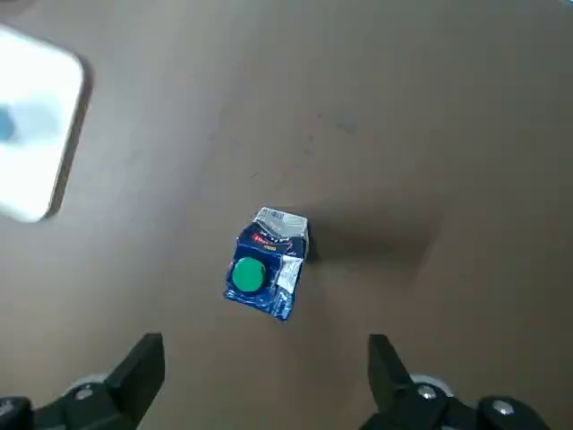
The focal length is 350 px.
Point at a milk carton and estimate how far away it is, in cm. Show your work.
Pixel: (268, 265)
Endpoints: (234, 252), (301, 271)
Apparent size = sqrt((301 - 234)**2 + (271 - 252)**2) = 70 px
Physical size ~ 6.9 cm
Distance from the camera = focal length * physical size / apparent size = 350 * 6.9 / 70 = 34.5 cm
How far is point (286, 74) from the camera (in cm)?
49.9
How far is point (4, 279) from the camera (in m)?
0.573
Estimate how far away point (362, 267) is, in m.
0.529
